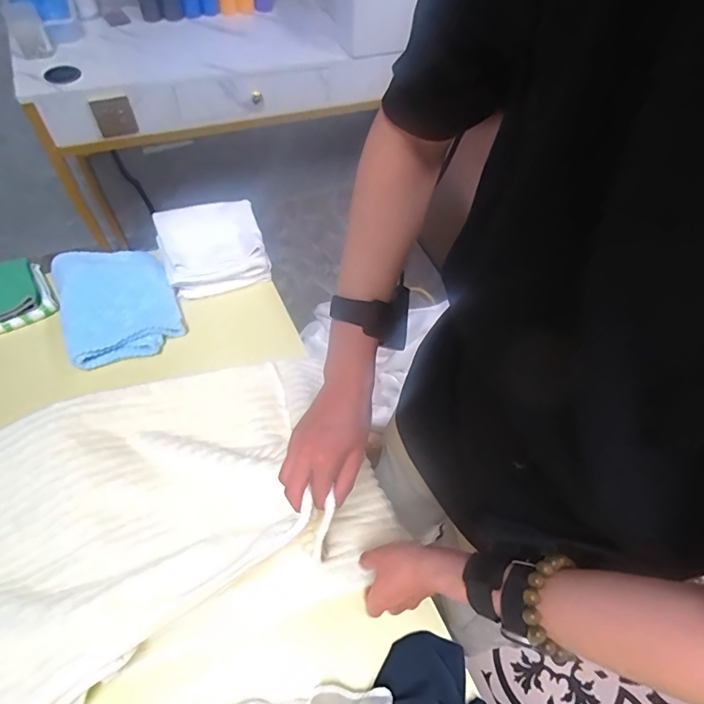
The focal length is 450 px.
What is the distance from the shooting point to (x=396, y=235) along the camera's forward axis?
43.2cm

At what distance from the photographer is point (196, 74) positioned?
47.00 inches

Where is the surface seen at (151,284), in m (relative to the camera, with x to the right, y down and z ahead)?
(-0.341, -0.111, 0.786)

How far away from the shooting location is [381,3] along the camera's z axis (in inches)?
51.52

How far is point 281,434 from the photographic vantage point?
63.3 cm

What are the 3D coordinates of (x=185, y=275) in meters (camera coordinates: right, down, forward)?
(-0.277, -0.124, 0.769)

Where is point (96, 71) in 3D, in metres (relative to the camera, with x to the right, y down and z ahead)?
(-0.612, -0.666, 1.153)

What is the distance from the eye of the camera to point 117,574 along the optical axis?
0.479m

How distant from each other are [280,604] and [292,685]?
0.281 feet

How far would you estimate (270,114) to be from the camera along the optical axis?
1230 millimetres

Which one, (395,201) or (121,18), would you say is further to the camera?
(121,18)

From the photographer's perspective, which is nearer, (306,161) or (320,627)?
(320,627)

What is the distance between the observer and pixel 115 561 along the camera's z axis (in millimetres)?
492

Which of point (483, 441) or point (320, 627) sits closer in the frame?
point (483, 441)

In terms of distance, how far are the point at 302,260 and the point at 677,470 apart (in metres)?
1.750

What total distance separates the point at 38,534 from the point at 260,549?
28.1cm

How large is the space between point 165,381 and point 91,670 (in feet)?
1.174

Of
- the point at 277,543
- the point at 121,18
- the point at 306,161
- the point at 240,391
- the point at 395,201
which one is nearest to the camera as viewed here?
the point at 395,201

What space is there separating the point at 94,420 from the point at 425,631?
1.647 feet

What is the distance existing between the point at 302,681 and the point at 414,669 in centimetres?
12.8

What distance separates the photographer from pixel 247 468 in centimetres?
53.3

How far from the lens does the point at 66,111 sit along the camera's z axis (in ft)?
3.685

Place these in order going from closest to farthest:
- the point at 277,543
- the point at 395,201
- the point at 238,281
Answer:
the point at 395,201
the point at 277,543
the point at 238,281
